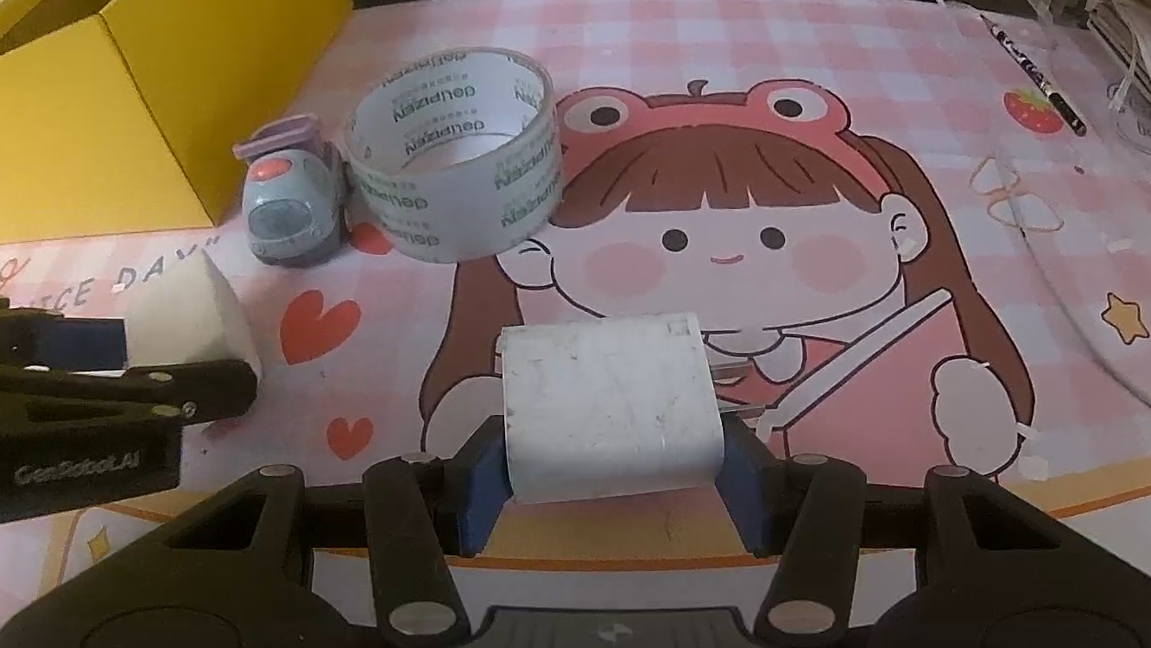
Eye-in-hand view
If the robot was trying to centre the yellow box at (x=97, y=101), did its aim overshoot to the left?
No
If the camera image were flipped horizontally, on which side of the white foam block at (x=183, y=315) would the white charger block at (x=610, y=409) appear, right or left?
Left
If a pointer moved straight across the picture from left to right, would it pass the white foam block at (x=183, y=315) before the white charger block at (x=610, y=409)?
Yes
